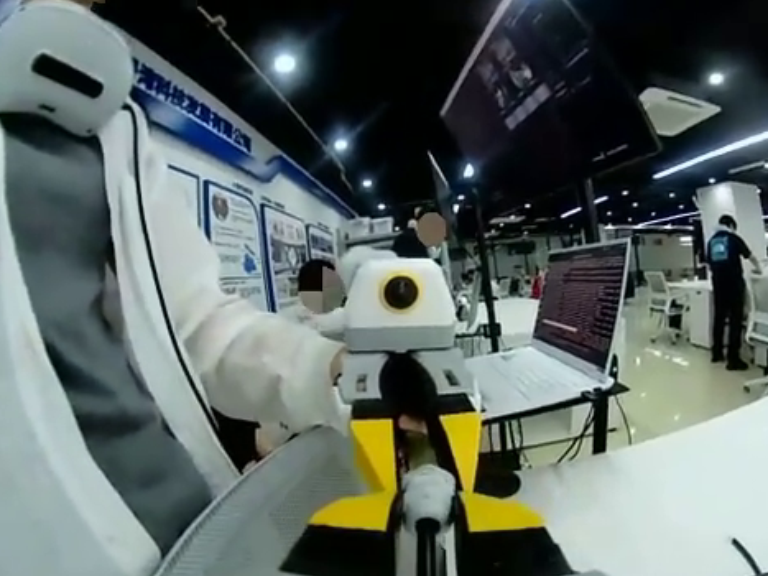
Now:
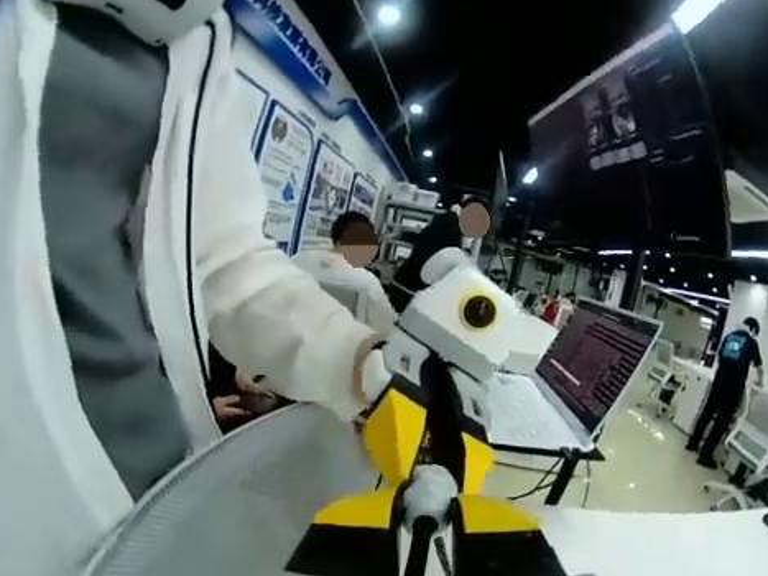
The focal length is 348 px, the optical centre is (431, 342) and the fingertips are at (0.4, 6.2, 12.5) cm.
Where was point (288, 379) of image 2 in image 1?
[283, 415]
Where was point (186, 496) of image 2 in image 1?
[216, 537]
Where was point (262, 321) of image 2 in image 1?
[241, 370]
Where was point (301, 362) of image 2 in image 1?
[286, 397]
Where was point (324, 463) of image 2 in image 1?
[349, 482]
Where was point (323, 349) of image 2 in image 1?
[299, 378]
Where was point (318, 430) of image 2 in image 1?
[332, 451]
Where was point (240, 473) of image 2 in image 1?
[265, 507]
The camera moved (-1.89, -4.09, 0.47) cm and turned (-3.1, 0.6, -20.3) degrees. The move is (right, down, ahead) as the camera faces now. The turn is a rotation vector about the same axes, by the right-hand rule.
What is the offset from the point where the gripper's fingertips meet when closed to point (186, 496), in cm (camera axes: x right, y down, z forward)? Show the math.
In image 1: (216, 537)
Lens distortion: too large to triangulate
Depth by eye: about 17.6 cm
Right of the camera: about -16.7 cm
Down from the camera: about 10.5 cm
Offset = (right, down, depth) - fingertips = (-16.7, 10.5, 17.6) - (0.4, 6.2, 12.5) = (-17.1, 4.3, 5.1) cm
Between the fingers? no
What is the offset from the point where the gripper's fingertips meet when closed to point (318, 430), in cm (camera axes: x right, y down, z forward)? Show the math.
In image 1: (332, 451)
Lens distortion: small
Corrected for the turn = (332, 451) rotated by (3.1, -0.6, 20.3) degrees = (301, 390)
Shift in y = 390 - 430 = -40 px
Pixels from centre = 390 - 342 = 48 px
Depth = (focal length * move down - pixels from centre * move ahead) / shift = (348 * (-4.09) - 48 * 0.47) / (-40) = (-1423.32 - 22.56) / (-40) = -1445.88 / (-40) = 36.1 cm
Right of the camera: about -12.5 cm
Down from the camera: about 9.7 cm
Offset = (right, down, depth) - fingertips = (-12.5, 9.7, 36.1) - (0.4, 6.2, 12.5) = (-12.9, 3.5, 23.6) cm
Between the fingers? no
